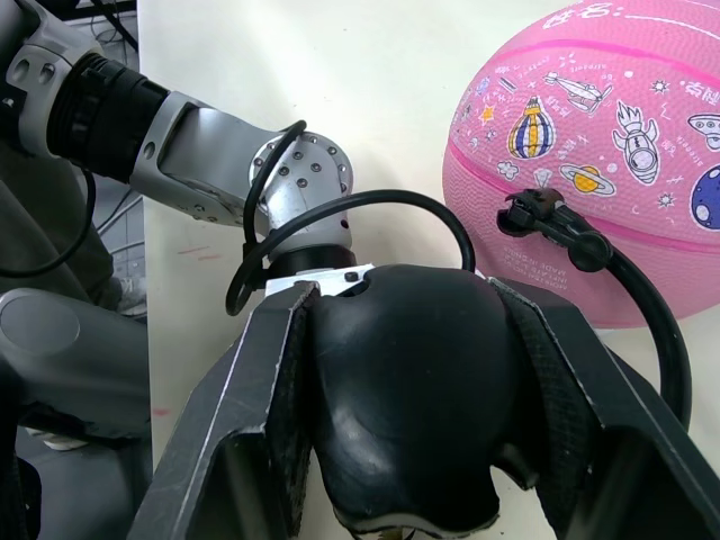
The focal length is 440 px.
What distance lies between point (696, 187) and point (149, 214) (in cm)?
35.3

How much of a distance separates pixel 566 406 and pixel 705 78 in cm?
17.8

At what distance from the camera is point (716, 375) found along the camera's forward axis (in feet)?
0.85

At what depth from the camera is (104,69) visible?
0.731ft

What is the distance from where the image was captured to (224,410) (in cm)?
6.0

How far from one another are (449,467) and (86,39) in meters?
0.27

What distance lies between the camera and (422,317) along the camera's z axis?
0.244 ft

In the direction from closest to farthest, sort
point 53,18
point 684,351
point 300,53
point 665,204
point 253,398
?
point 253,398 → point 684,351 → point 665,204 → point 53,18 → point 300,53

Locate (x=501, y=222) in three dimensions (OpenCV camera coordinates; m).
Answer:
(0.058, -0.018, 0.180)

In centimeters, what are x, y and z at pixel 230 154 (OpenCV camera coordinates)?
(-7.2, -6.1, 24.3)

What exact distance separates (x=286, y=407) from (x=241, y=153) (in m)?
0.20

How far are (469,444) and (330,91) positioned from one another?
45.0 cm

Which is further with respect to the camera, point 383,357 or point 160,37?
point 160,37

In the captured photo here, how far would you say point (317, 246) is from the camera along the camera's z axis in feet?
0.73

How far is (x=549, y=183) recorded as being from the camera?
19.0 centimetres

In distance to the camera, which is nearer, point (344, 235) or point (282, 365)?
point (282, 365)

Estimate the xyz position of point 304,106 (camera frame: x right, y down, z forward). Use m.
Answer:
(-0.056, -0.161, 0.445)

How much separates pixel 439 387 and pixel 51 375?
39.7cm

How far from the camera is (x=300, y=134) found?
0.25 m

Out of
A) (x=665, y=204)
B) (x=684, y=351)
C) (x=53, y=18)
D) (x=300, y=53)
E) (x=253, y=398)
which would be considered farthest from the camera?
(x=300, y=53)

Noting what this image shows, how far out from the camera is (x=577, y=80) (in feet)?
0.60

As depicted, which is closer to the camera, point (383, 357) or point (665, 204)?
point (383, 357)

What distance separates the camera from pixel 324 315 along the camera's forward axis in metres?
0.08
